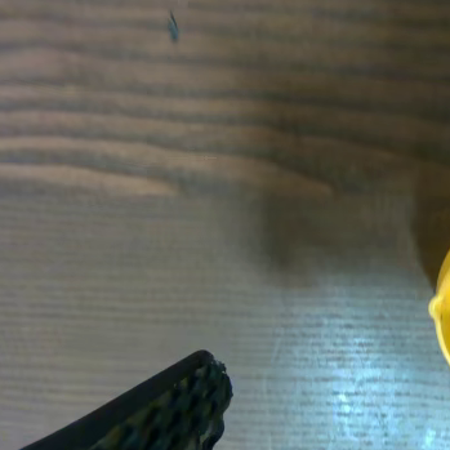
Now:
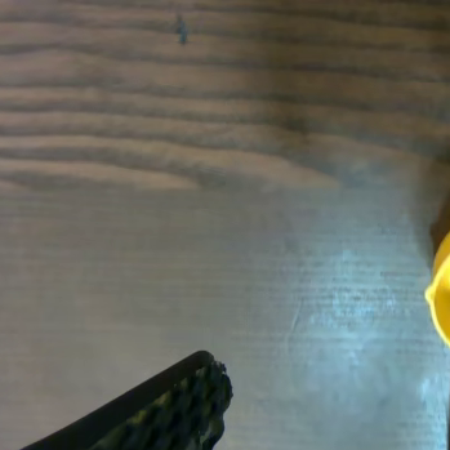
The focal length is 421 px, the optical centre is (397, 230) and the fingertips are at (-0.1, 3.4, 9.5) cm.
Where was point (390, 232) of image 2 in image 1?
[388, 245]
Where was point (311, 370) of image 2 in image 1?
[293, 418]
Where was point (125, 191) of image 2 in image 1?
[98, 197]
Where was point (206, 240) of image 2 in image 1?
[181, 254]
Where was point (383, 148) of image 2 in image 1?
[382, 152]
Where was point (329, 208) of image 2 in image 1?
[320, 218]
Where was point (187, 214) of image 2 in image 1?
[162, 224]
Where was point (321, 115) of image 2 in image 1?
[315, 116]
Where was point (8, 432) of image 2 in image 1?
out of view
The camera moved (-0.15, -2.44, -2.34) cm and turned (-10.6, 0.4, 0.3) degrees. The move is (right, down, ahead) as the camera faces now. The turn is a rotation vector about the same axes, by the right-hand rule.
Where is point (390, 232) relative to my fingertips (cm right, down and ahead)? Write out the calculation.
Same point in image 1: (388, 245)
Lens distortion: small
Without the rotation = (388, 245) rotated by (10.6, -0.4, -0.3) degrees = (385, 167)
Disparity in y = 167 - 232 = -65 px
Pixels from centre = 167 - 230 = -63 px
Depth = (focal length · move down - pixels from centre · move ahead) / disparity = (421 · (-2.44) - (-63) · (-2.34)) / (-65) = (-1027.24 - 147.42) / (-65) = -1174.66 / (-65) = 18.1 cm
Right of the camera = (x - centre x) · depth / focal length = (390 - 397) · 18.1 / 421 = -0.3 cm
Down from the camera = (y - centre y) · depth / focal length = (232 - 230) · 18.1 / 421 = 0.1 cm
From the fingertips = (right, down, depth) - fingertips = (-0.3, 0.1, 18.1) - (-0.1, 3.4, 9.5) = (-0.2, -3.3, 8.6) cm
Between the fingers? no
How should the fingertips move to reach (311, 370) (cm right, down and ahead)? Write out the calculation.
Same point in image 1: (293, 418)
Lens distortion: small
Without the rotation = (293, 418) rotated by (10.6, -0.4, -0.3) degrees = (297, 332)
Disparity in y = 332 - 370 = -38 px
Pixels from centre = 332 - 230 = 102 px
Depth = (focal length · move down - pixels from centre · move ahead) / disparity = (421 · (-2.44) - 102 · (-2.34)) / (-38) = (-1027.24 - (-238.68)) / (-38) = -788.56 / (-38) = 20.8 cm
Right of the camera = (x - centre x) · depth / focal length = (311 - 397) · 20.8 / 421 = -4.2 cm
Down from the camera = (y - centre y) · depth / focal length = (370 - 230) · 20.8 / 421 = 6.9 cm
From the fingertips = (right, down, depth) - fingertips = (-4.2, 6.9, 20.8) - (-0.1, 3.4, 9.5) = (-4.1, 3.5, 11.3) cm
Between the fingers? no
